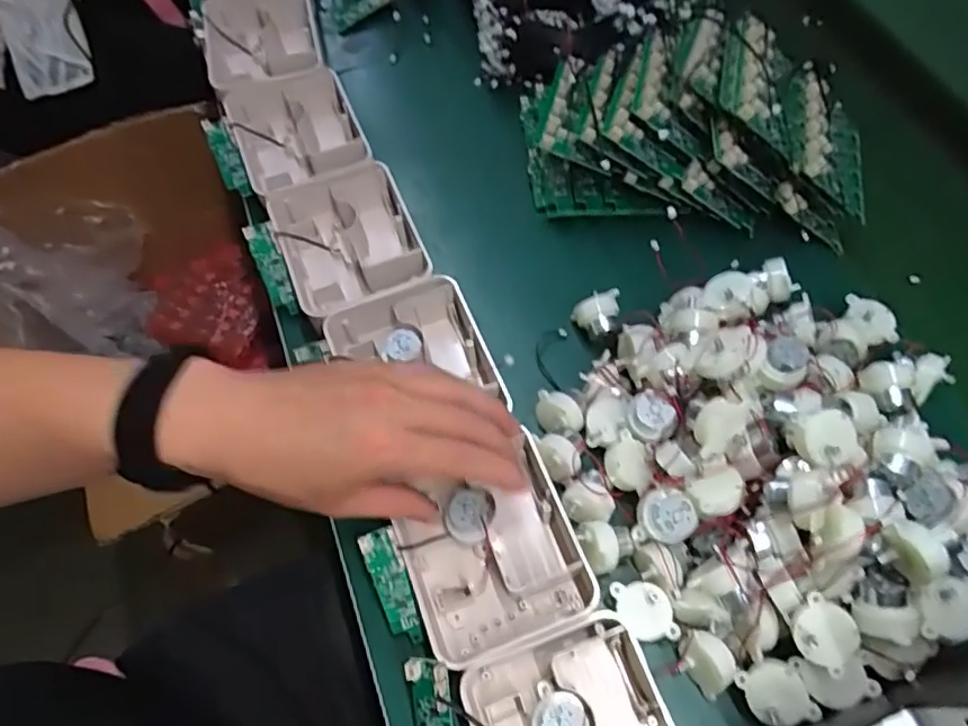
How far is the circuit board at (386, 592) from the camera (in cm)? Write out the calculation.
Edge pixels: (371, 531), (415, 641)
True span ≈ 7.1 cm
Apparent span = √((415 − 371)² + (641 − 531)²) = 118 px
Focal length ≈ 630 px
Depth = focal length × true span / apparent span = 630 × 7.1 / 118 = 37.9 cm
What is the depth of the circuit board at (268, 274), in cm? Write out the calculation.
Edge pixels: (255, 225), (292, 315)
True span ≈ 7.4 cm
Apparent span = √((292 − 255)² + (315 − 225)²) = 97 px
Depth = focal length × true span / apparent span = 630 × 7.4 / 97 = 48.1 cm
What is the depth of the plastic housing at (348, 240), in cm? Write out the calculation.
Edge pixels: (285, 265), (406, 211)
True span ≈ 10.5 cm
Apparent span = √((406 − 285)² + (265 − 211)²) = 133 px
Depth = focal length × true span / apparent span = 630 × 10.5 / 133 = 49.7 cm
